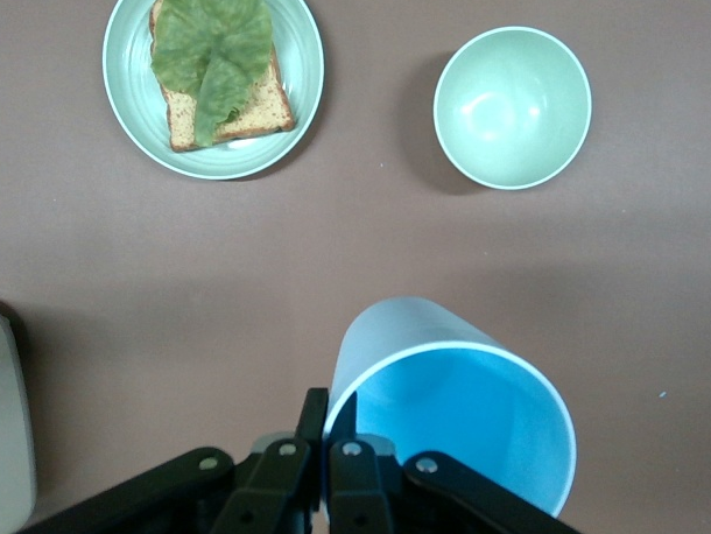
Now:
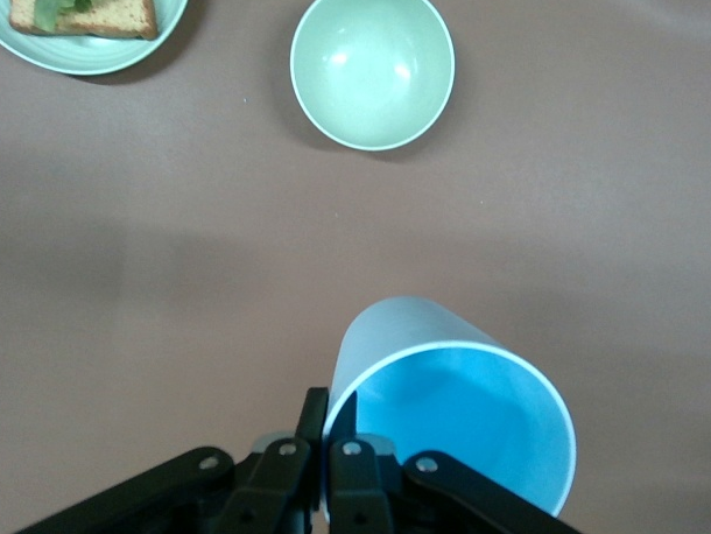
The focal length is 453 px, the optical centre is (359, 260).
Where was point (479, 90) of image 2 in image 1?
[602, 105]
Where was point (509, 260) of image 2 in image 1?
[663, 261]
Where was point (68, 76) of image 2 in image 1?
[223, 181]
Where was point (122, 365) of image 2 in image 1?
hidden
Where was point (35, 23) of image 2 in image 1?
[195, 142]
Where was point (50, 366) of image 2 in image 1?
[241, 449]
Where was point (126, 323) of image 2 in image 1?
[304, 396]
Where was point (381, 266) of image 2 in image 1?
[537, 293]
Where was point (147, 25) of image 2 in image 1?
[288, 119]
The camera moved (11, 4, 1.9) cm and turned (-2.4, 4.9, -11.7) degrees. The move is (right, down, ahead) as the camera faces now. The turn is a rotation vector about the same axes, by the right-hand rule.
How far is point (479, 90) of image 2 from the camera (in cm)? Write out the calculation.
Same point in image 1: (602, 105)
Lens distortion: small
With the camera's turn undone = (602, 105) rotated by (2.4, -4.9, 11.7) degrees = (584, 138)
Shift in x = 584 - 479 = 105 px
Pixels from centre = 584 - 359 = 225 px
Depth = (focal length · move right - pixels from centre · move ahead) / shift = (453 · 11 - 225 · 1.9) / 105 = (4983 - 427.5) / 105 = 4555.5 / 105 = 43.4 cm
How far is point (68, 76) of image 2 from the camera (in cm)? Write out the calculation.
Same point in image 1: (223, 181)
Lens distortion: small
With the camera's turn undone = (223, 181) rotated by (2.4, -4.9, 11.7) degrees = (200, 128)
Shift in x = 200 - 68 = 132 px
Pixels from centre = 200 - 359 = -159 px
Depth = (focal length · move right - pixels from centre · move ahead) / shift = (453 · 11 - (-159) · 1.9) / 132 = (4983 - (-302.1)) / 132 = 5285.1 / 132 = 40.0 cm
